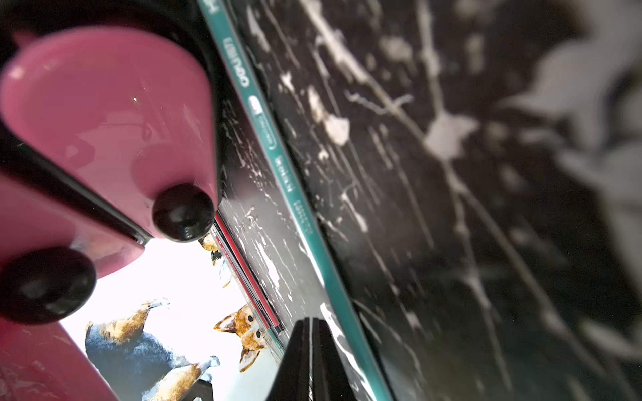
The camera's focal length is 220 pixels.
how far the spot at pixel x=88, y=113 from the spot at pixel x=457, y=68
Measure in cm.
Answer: Just about 8.6cm.
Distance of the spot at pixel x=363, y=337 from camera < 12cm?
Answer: yes
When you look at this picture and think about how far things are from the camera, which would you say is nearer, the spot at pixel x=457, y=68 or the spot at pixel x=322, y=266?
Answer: Closer: the spot at pixel x=457, y=68
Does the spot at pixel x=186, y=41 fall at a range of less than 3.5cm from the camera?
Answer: no
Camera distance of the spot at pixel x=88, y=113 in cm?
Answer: The spot at pixel x=88, y=113 sits about 6.1cm away.
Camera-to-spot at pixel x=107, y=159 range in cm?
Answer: The spot at pixel x=107, y=159 sits about 7.9cm away.
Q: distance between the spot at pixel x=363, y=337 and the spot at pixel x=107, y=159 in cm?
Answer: It's about 10.9cm.
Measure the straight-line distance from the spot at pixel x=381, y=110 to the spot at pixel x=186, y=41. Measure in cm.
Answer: About 6.1cm apart.
